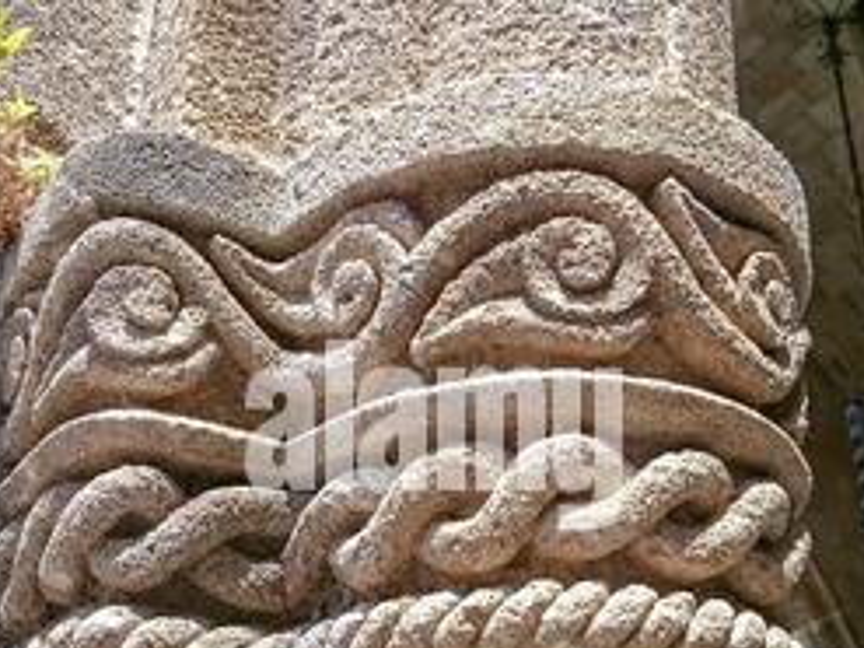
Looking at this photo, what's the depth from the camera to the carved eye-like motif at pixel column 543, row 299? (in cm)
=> 187.1 centimetres
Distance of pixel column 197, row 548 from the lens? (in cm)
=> 191.0 centimetres
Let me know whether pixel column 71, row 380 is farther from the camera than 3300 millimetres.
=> no
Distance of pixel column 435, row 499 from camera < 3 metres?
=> yes
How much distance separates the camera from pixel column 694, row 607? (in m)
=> 1.828 metres
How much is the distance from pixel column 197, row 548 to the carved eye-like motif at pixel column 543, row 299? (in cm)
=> 36.7 centimetres
